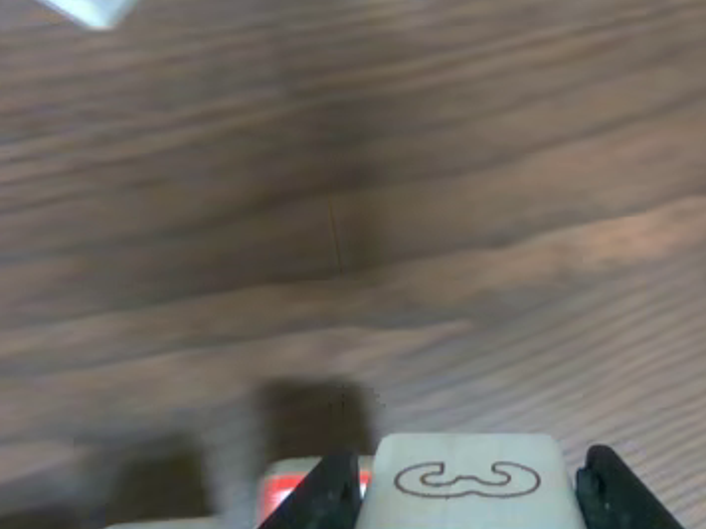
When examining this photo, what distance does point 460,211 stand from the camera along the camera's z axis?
20.1cm

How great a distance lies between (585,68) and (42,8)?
0.170 metres

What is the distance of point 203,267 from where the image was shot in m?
0.194

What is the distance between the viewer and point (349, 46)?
0.209m

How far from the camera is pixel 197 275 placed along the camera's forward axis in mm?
194

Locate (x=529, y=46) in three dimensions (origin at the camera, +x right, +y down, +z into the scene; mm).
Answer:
(60, -74, 212)

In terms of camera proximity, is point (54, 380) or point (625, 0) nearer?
point (54, 380)

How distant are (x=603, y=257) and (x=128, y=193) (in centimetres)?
14.5

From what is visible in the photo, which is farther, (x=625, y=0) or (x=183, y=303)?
(x=625, y=0)

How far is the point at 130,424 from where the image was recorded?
18.6cm

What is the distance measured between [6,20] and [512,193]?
158 millimetres

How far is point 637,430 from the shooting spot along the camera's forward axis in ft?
0.626

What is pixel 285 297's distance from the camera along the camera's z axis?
0.636 feet

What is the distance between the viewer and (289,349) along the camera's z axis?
191 mm

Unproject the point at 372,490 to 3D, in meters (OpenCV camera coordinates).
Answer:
(0.003, 0.031, 0.090)

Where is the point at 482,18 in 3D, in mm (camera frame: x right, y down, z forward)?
(44, -83, 213)

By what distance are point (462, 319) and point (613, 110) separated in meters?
0.090

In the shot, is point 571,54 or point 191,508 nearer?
point 191,508

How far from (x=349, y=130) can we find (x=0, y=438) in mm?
126

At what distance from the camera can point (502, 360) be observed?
19.3 centimetres
